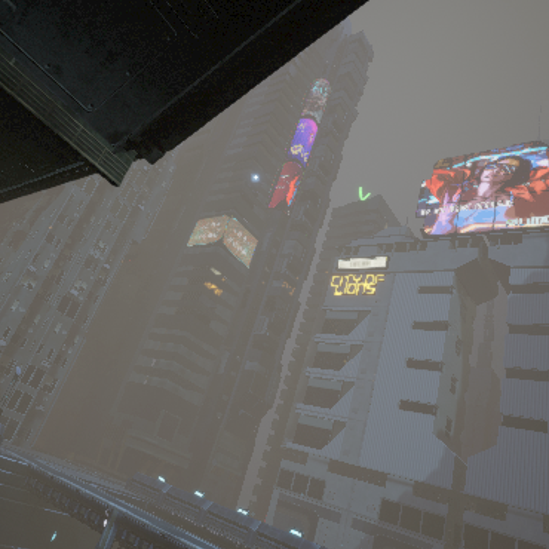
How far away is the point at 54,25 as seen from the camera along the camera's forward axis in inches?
296

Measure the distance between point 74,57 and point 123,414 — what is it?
2784 inches

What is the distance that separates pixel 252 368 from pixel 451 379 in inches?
1178

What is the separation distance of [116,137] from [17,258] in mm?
54451

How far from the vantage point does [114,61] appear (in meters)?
8.12

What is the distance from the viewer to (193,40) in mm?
8158

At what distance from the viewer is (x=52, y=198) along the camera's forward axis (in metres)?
60.0

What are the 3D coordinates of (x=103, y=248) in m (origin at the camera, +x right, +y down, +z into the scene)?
(-23.18, -3.60, 61.74)

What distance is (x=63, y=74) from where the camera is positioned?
810 centimetres

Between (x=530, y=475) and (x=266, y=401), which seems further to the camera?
(x=266, y=401)

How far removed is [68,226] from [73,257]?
14.2 ft

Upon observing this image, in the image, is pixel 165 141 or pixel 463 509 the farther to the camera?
pixel 463 509

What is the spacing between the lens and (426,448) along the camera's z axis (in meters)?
63.5

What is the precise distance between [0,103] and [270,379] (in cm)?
7548

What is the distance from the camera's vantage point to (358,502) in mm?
64509

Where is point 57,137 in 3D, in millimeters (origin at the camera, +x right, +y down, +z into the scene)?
(-4101, -2588, 8453)

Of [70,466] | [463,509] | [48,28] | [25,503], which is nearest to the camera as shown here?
[48,28]

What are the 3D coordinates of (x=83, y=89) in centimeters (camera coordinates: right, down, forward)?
(-356, -345, 837)

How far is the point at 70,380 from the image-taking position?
257ft

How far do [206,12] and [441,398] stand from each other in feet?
220

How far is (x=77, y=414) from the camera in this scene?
72188 millimetres

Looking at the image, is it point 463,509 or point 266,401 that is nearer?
point 463,509

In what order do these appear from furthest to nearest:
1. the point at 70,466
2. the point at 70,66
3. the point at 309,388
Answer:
the point at 309,388 → the point at 70,466 → the point at 70,66
